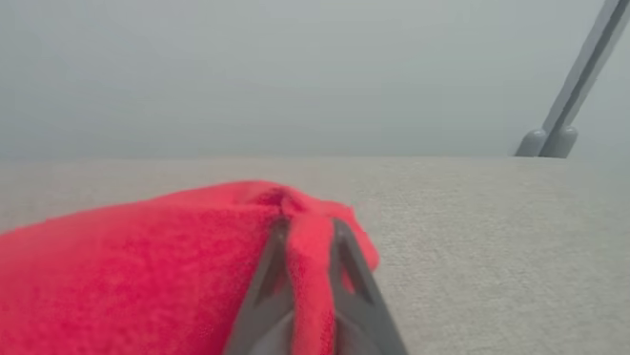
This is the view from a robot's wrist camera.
real distance the point at (617,32) to the point at (455,70) (centimetres):
25.9
the point at (585,221) depth value (centimetres):
32.5
the point at (207,122) range from camera (centimetres):
57.5
depth reading for the point at (617,32) (centimetres):
67.2
the point at (455,70) z-depth (centimetres):
64.0
